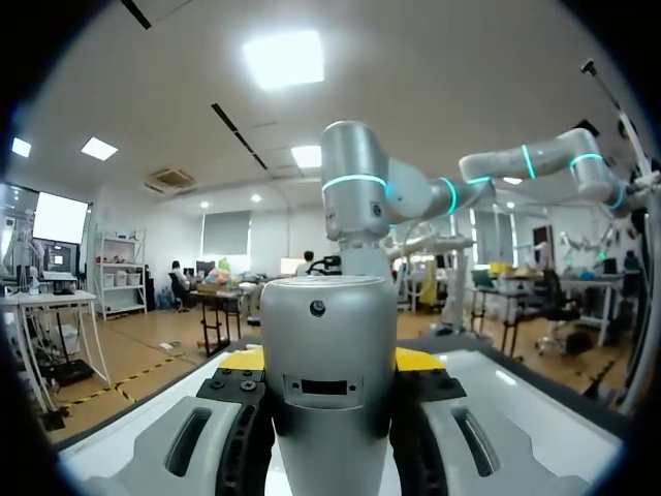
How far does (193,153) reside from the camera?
97.09 inches

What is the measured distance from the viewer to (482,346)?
42.7cm

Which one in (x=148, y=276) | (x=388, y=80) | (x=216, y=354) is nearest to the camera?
(x=216, y=354)

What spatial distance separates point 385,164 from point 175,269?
545.8 centimetres

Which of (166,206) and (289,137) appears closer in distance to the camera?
(289,137)

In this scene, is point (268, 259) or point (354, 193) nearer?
point (354, 193)

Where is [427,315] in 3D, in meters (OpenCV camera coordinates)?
(1.778, 1.170, 3.881)

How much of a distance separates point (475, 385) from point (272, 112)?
263.2 centimetres

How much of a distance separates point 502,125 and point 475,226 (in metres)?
3.16

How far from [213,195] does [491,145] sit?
506.0cm

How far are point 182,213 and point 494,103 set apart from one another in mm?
6476

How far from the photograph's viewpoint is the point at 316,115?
2092 mm

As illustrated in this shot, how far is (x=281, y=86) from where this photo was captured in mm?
1569

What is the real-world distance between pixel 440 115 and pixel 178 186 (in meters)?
4.63

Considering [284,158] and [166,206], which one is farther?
[166,206]

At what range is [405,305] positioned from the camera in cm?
453.5

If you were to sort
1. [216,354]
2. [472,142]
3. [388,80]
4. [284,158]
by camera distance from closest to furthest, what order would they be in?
[216,354]
[388,80]
[472,142]
[284,158]

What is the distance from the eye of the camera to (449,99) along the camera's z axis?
1612 mm

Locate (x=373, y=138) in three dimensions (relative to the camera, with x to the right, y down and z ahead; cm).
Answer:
(6.0, -18.3, 30.7)

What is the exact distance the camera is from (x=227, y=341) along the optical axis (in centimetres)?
219.8

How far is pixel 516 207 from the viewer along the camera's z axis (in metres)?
3.87

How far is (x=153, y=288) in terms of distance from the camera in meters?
3.54

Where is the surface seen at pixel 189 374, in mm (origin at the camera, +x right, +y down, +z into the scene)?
(-274, 224, 298)
